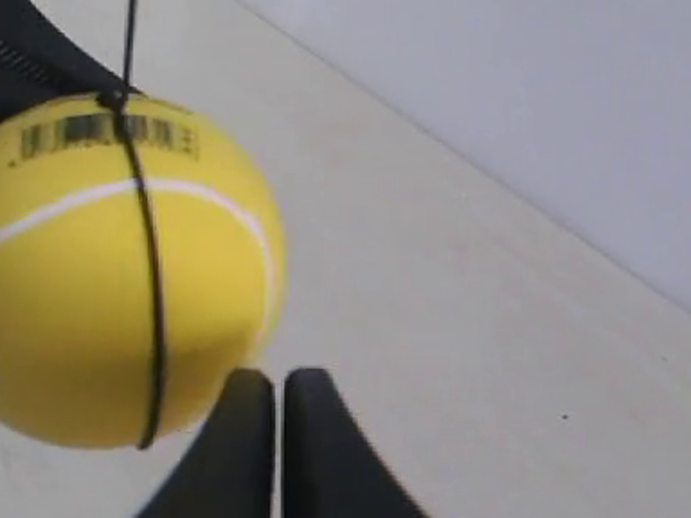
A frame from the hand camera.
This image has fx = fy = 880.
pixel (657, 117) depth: 50.7 centimetres
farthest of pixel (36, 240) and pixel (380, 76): Pixel (380, 76)
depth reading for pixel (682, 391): 46.5 centimetres
